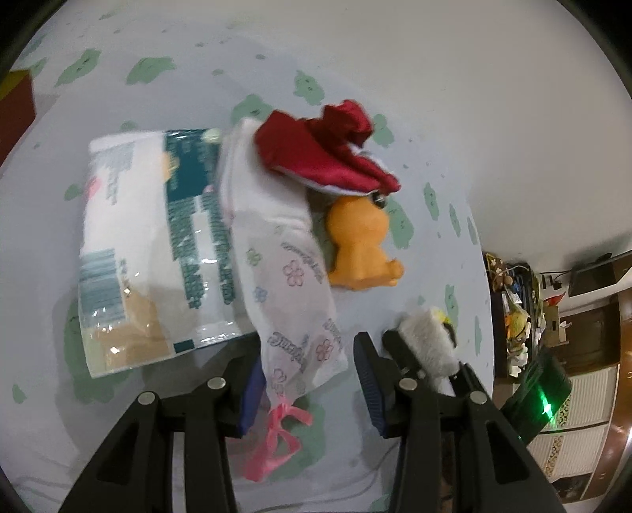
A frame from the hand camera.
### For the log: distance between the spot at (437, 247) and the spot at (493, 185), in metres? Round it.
about 0.36 m

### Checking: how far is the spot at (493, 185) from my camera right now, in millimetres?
about 444 mm

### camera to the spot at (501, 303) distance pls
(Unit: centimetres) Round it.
about 67 cm

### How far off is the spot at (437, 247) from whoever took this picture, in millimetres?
about 296 mm

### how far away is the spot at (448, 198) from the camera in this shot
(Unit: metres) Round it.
about 0.38 m

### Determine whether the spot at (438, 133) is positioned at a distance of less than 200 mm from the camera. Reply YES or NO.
NO

